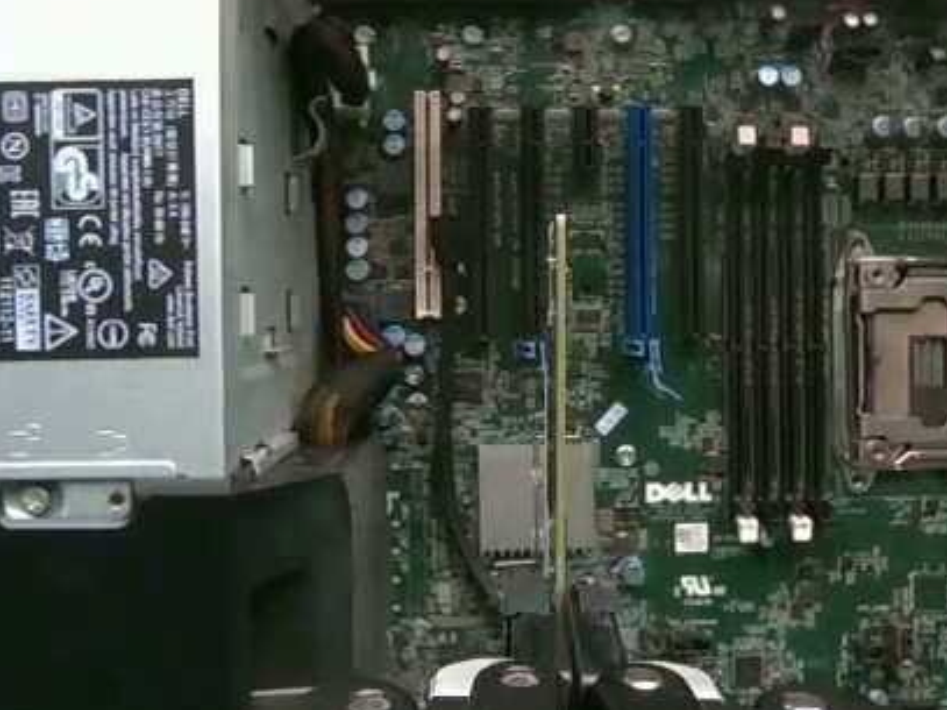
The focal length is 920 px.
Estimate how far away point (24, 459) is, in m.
0.210
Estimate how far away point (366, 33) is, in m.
0.355
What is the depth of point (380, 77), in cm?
35.6
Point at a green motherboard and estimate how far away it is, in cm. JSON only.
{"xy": [769, 161], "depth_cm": 35.5}
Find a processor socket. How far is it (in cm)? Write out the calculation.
Position in the image: (929, 348)
Endpoints: (929, 260), (933, 470)
Span in the image = √((933 - 929)² + (470 - 260)²) = 210 px
Actual span ≈ 8.2 cm
Depth = focal length · actual span / span in the image = 920 · 8.2 / 210 = 35.9 cm
